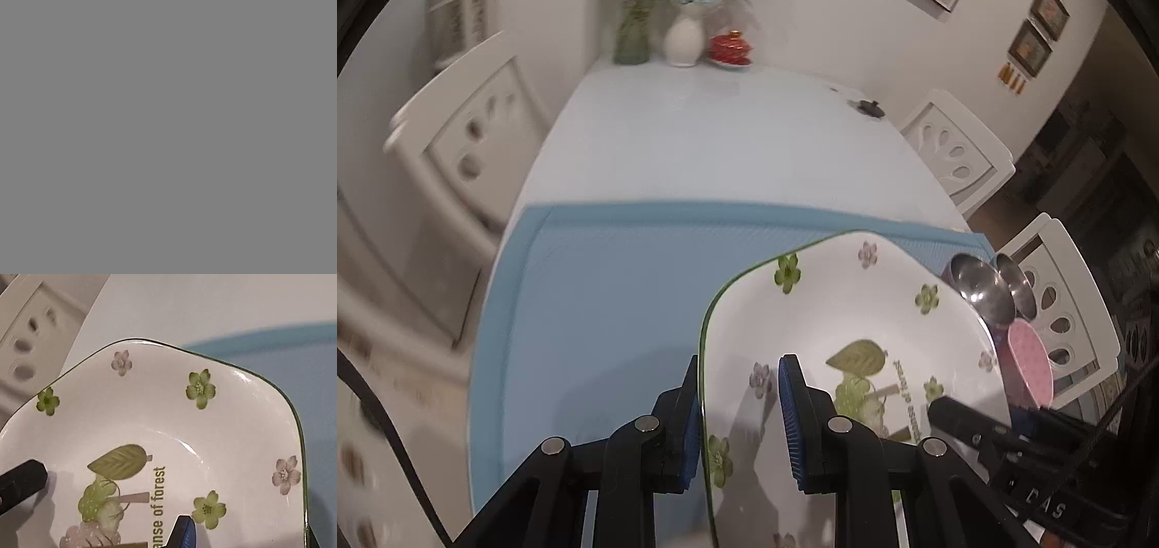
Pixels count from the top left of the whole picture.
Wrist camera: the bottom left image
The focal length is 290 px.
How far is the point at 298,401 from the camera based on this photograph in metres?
0.248

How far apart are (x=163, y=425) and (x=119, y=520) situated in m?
0.054

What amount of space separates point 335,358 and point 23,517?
29.7 centimetres

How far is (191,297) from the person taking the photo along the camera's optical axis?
17.37 inches

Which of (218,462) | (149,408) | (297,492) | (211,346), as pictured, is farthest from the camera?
(211,346)

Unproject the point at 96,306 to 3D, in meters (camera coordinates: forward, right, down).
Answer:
(0.584, -0.161, -0.222)

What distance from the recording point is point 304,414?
0.783 ft

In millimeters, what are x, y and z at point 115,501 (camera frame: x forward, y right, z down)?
(145, -29, 46)

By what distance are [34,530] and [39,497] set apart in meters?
0.019

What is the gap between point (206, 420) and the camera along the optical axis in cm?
13.9

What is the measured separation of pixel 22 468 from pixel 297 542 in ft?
0.455

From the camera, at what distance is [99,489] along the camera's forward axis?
0.495ft

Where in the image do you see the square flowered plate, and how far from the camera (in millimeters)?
[159,466], 147 millimeters

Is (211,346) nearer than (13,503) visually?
No

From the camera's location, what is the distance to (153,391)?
15.4 cm

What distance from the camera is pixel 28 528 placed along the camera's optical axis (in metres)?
0.143

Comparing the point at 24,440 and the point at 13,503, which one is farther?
the point at 24,440

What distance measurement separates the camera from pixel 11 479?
13.6cm
